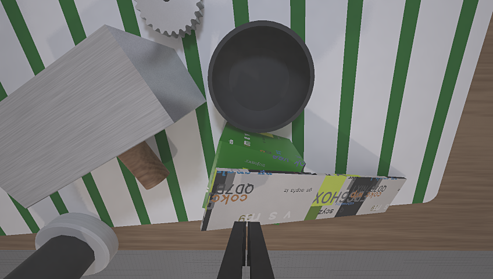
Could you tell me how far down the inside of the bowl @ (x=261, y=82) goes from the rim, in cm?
Approx. 2.4 cm.
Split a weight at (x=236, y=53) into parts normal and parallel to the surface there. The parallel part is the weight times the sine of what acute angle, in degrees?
Approx. 40°.
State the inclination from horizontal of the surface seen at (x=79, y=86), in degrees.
Approx. 0°.
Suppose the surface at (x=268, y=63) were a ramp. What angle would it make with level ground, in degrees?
Approx. 0°.
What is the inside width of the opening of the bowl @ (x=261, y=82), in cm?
Approx. 8.1 cm.
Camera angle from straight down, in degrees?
Approx. 20°.
